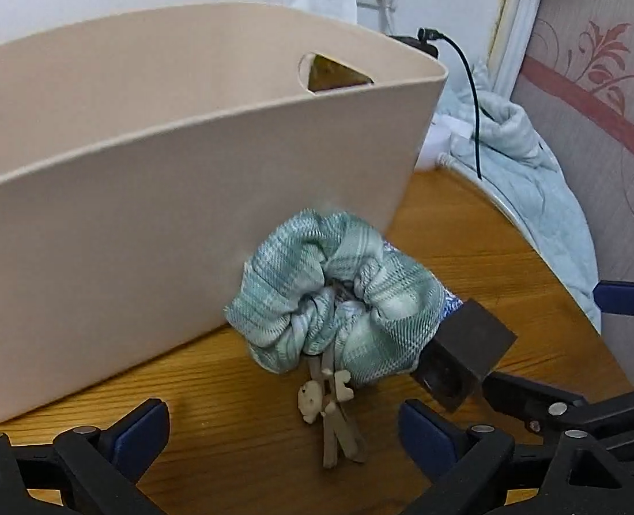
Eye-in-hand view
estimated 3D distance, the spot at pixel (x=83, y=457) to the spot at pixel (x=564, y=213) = 0.649 m.
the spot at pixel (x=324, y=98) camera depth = 0.137 m.
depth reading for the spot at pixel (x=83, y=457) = 0.074 m.
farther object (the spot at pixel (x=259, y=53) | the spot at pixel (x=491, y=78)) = The spot at pixel (x=491, y=78).
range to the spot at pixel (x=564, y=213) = 0.559 m.
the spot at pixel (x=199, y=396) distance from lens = 0.179 m.
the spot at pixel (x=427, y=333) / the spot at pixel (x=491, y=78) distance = 0.749 m.
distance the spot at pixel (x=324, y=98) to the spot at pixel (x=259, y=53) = 0.211 m.
